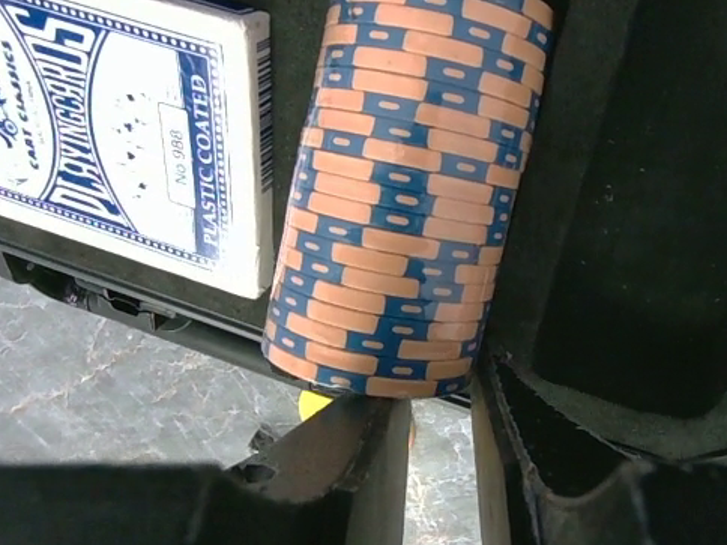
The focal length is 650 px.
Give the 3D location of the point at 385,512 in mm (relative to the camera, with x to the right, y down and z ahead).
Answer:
(3, 33, 90)

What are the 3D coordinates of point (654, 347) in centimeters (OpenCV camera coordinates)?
(6.5, 1.7, 13.8)

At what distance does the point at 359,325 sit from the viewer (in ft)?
0.337

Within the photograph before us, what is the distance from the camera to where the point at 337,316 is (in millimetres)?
104

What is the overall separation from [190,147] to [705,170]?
10.5 cm

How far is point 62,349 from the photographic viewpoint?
315mm

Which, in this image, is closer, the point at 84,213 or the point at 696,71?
the point at 696,71

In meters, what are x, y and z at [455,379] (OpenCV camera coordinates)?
(0.016, 0.018, 0.110)

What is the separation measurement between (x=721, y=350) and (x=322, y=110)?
9.6 cm

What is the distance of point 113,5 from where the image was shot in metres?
0.127

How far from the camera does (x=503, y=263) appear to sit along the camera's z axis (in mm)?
131

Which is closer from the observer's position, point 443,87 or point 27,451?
point 443,87

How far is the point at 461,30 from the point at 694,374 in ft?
0.304

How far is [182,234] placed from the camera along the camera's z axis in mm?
153

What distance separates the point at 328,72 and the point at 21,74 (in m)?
0.081

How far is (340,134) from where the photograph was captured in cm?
10.0

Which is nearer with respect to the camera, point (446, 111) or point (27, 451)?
point (446, 111)

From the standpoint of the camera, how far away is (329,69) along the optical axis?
0.102m

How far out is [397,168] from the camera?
3.83 inches

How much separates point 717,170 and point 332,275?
80 millimetres

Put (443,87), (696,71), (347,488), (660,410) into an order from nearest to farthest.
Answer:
(347,488) < (443,87) < (696,71) < (660,410)

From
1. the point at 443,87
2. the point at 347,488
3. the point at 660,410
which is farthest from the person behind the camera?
the point at 660,410
